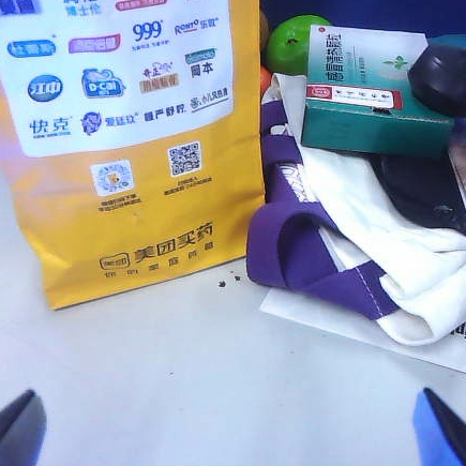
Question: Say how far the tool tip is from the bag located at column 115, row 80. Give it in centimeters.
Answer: Approximately 18.9 cm.

